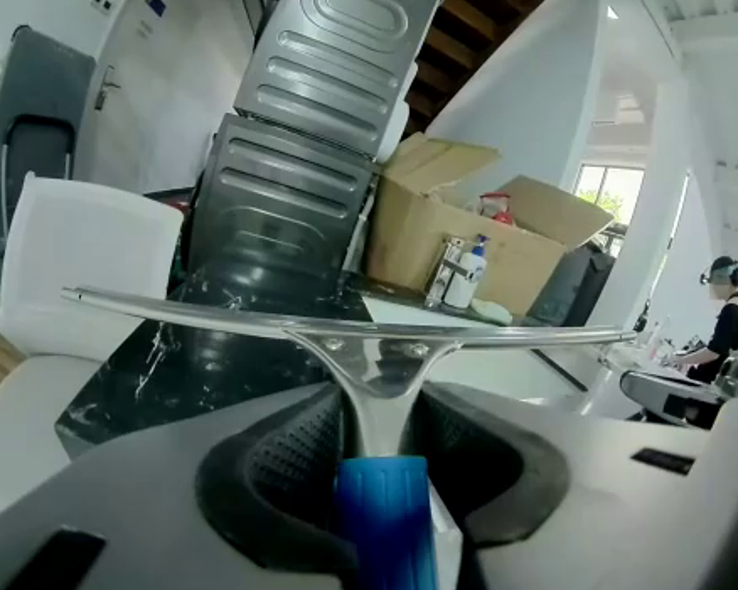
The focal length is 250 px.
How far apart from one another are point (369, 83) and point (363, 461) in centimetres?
91.3

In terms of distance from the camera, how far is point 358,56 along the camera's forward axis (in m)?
0.591

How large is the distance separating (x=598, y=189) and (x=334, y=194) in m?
3.956

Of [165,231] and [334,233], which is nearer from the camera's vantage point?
[165,231]

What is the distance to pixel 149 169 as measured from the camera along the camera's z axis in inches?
76.13

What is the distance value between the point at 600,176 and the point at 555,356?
386.0cm

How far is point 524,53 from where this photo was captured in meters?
1.105

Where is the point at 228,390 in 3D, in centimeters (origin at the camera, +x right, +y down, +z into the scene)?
(-11.8, 8.2, 19.8)

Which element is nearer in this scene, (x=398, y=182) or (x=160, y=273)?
(x=160, y=273)

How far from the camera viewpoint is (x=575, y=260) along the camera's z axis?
129.8 cm

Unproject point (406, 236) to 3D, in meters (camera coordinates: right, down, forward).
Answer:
(0.105, -0.160, 0.685)

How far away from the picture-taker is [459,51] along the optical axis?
4.316ft

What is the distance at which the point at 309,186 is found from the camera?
2.463 feet

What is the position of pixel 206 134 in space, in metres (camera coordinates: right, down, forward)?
(-2.088, -1.968, 2.523)

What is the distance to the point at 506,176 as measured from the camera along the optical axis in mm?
1244

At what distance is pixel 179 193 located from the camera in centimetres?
259.1

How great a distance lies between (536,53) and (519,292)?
1653mm

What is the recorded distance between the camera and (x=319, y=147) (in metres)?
0.703

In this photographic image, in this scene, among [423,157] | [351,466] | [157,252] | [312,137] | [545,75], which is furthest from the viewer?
[545,75]

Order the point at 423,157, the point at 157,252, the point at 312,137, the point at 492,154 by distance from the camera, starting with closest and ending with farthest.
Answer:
1. the point at 157,252
2. the point at 492,154
3. the point at 312,137
4. the point at 423,157

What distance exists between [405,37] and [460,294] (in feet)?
2.811

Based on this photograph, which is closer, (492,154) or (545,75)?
(492,154)

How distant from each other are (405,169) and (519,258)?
0.478m
